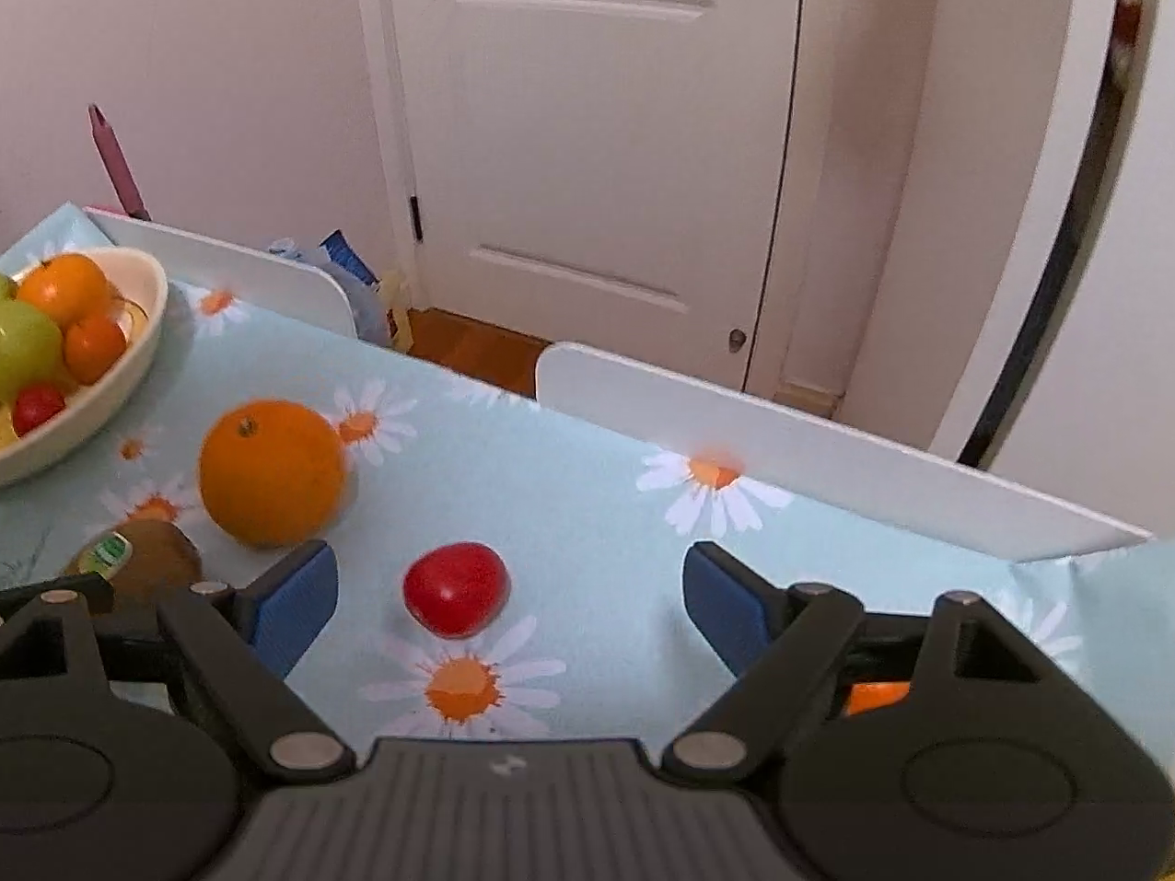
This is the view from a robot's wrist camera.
> Which way should a virtual pan shift the view, left or right, so that the kiwi drifts toward the edge?
Right
> Which way would a fan aimed from the red tomato-like fruit located at (458, 585) at the kiwi push the air, left or right as seen by the camera?
Left
> To look directly at the big orange located at (273, 473), should a person sharing the camera's viewpoint turn right or left?
Left
> If the robot pushed the big orange located at (273, 473) sideways toward the red tomato-like fruit located at (458, 585), would it push to the right or left, as seen by the camera?
Right
